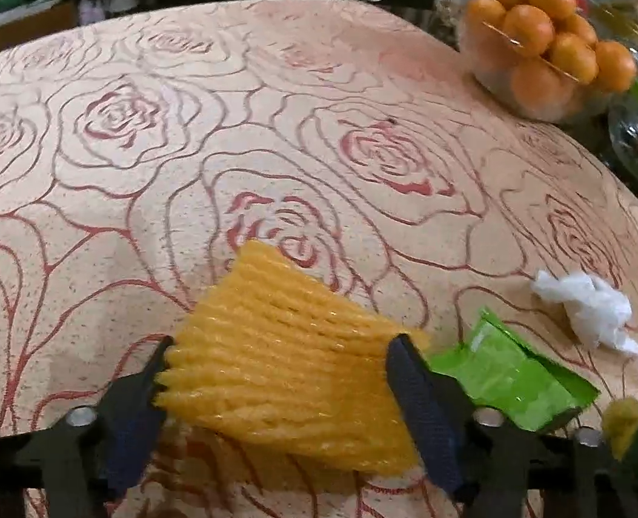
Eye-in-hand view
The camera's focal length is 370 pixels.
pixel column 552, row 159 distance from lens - 26.5 cm
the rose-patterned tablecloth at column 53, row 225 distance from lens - 14.1 cm
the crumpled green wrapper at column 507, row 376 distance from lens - 11.5 cm
